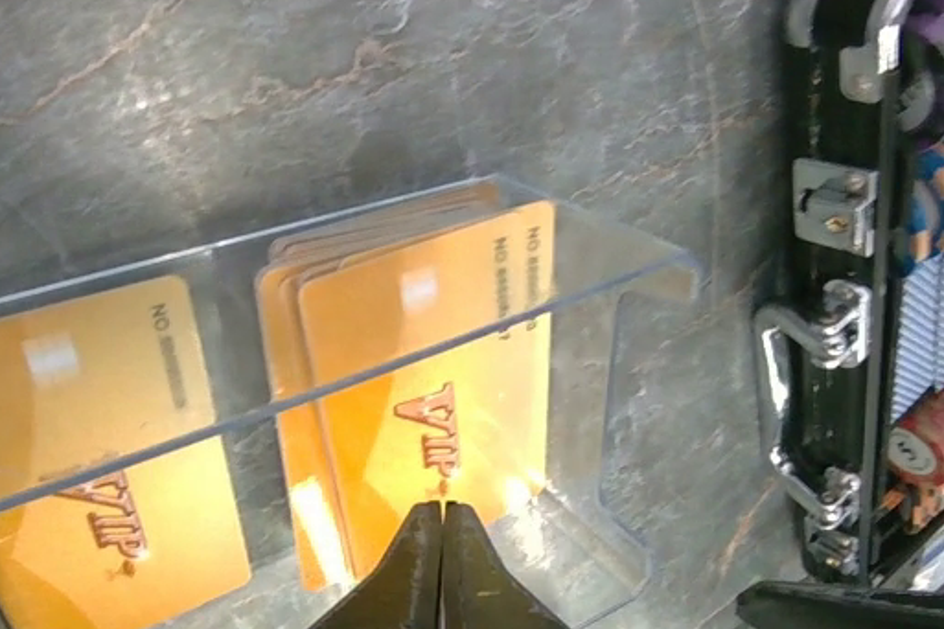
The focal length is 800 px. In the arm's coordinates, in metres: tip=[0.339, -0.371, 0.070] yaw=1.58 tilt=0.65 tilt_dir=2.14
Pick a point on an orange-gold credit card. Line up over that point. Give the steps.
Orange-gold credit card: at (57, 387)
Where the gripper would land: (352, 426)
Offset right in the image ≈ -0.053 m
Offset up in the image ≈ 0.018 m
Image right, in the arm's axes = (cos(yaw), sin(yaw)) = (cos(1.58), sin(1.58)) = (-0.009, 1.000)
Image up, in the arm's axes = (-sin(yaw), cos(yaw)) = (-1.000, -0.009)
Move = offset right × image right + offset up × image up = -0.053 × (-0.009, 1.000) + 0.018 × (-1.000, -0.009) = (-0.018, -0.053) m
Goal = tip + move = (0.339, -0.371) + (-0.018, -0.053) = (0.321, -0.424) m
Length of the move = √((-0.018)² + (-0.053)²) = 0.056 m
Lined up already (within 0.02 m)? 0.056 ≥ 0.02, so no
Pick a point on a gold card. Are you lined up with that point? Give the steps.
Gold card: at (437, 427)
Where the gripper would land: (352, 426)
Offset right in the image ≈ 0.024 m
Offset up in the image ≈ -0.009 m
Image right, in the arm's axes = (cos(yaw), sin(yaw)) = (cos(1.58), sin(1.58)) = (-0.009, 1.000)
Image up, in the arm's axes = (-sin(yaw), cos(yaw)) = (-1.000, -0.009)
Move = offset right × image right + offset up × image up = 0.024 × (-0.009, 1.000) + (-0.009) × (-1.000, -0.009) = (0.009, 0.024) m
Goal = tip + move = (0.339, -0.371) + (0.009, 0.024) = (0.348, -0.347) m
Length of the move = √(0.009² + 0.024²) = 0.026 m
Lined up (within 0.02 m)? 0.026 ≥ 0.02, so no
